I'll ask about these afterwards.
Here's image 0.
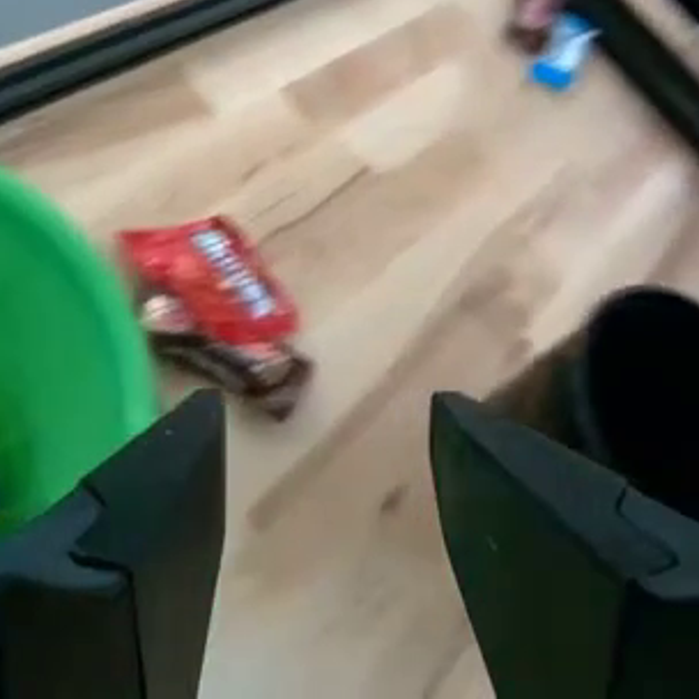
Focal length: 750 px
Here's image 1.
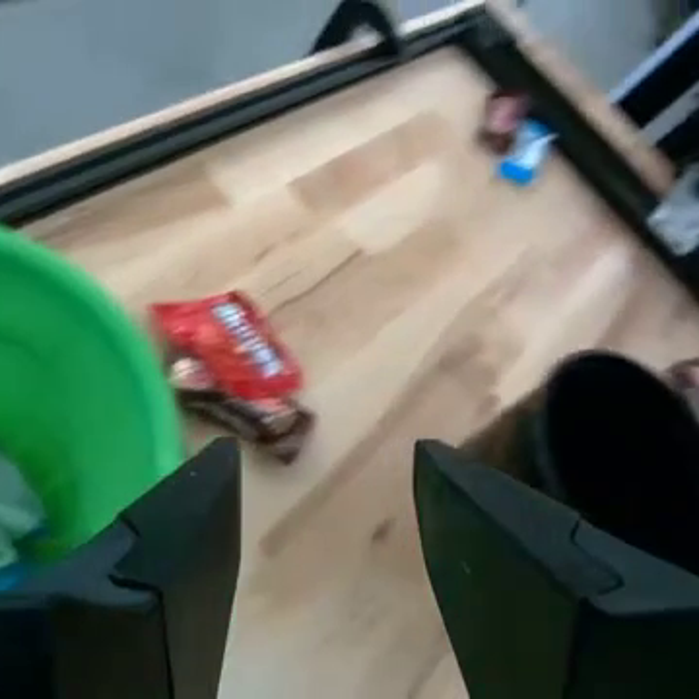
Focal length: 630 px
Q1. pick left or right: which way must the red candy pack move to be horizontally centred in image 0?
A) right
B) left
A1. A

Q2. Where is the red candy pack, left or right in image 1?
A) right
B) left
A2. B

